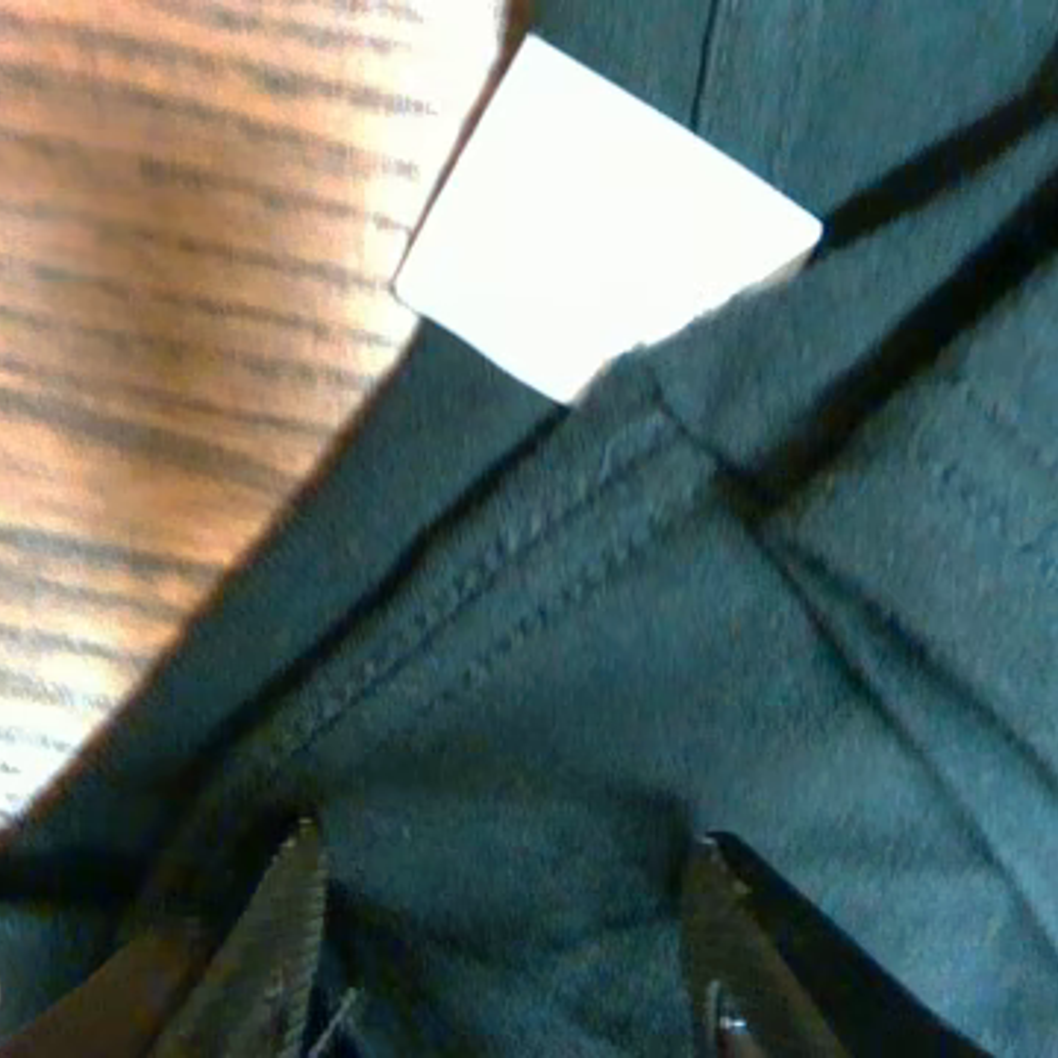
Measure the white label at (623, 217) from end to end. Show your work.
True span ~ 2.8 cm
Edges: (523, 377), (679, 128)
Apparent span = sqrt((679 - 523)**2 + (377 - 128)**2) = 294 px
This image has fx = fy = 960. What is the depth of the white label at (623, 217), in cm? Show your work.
Distance from the camera = focal length * true span / apparent span = 960 * 2.8 / 294 = 9.1 cm
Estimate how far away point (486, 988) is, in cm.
10.8
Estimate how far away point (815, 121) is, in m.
0.095
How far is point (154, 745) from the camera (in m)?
0.101
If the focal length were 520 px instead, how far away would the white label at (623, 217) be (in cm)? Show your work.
Distance from the camera = focal length * true span / apparent span = 520 * 2.8 / 294 = 5.0 cm
